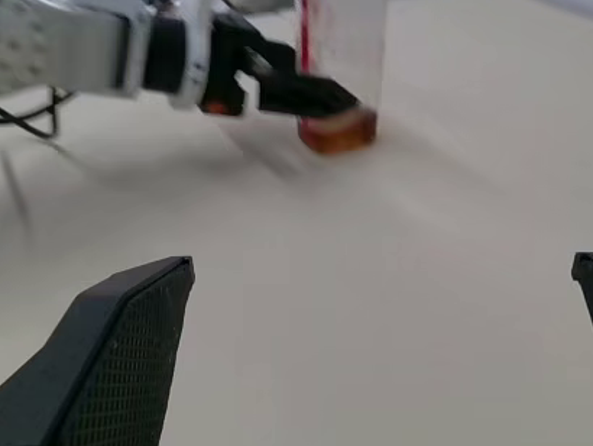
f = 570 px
Q1. How far is the little amber drink at (339, 133) away from point (96, 387)?
a: 17 cm
b: 80 cm
c: 37 cm
A1. c

Q2. what's the real distance point (32, 170) to point (323, 142)
a: 10 cm
b: 21 cm
A2. b

Q3. Am I right that point (96, 387) is closer to the camera than the little amber drink at (339, 133), or not?
a: Yes
b: No
A3. a

Q4. I'd like the distance from the camera to point (138, 445).
a: 2 cm
b: 8 cm
c: 4 cm
A4. b

Q5. What distance separates point (26, 235) from the camera?
a: 35 cm
b: 19 cm
A5. a

